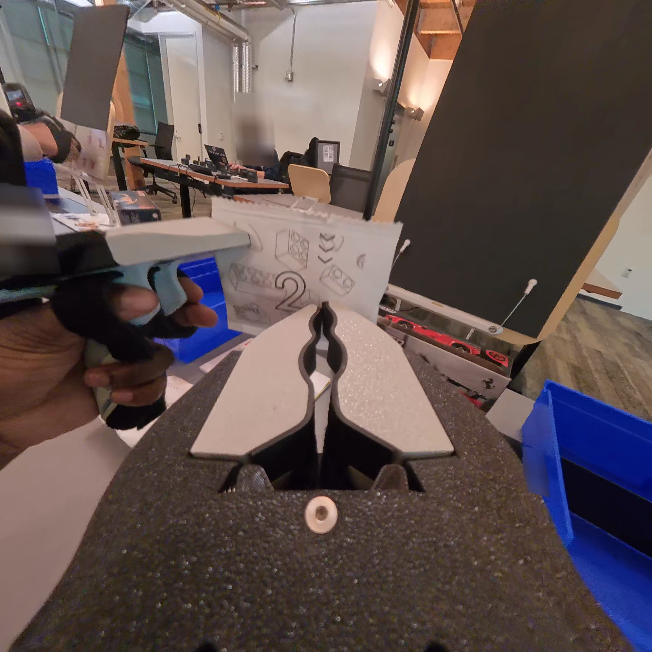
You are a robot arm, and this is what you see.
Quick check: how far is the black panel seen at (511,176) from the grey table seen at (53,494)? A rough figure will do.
Approximately 71 cm.

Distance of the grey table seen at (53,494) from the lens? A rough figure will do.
Close to 29 cm.

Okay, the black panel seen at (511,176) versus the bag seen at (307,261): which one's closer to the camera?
Going with the bag.

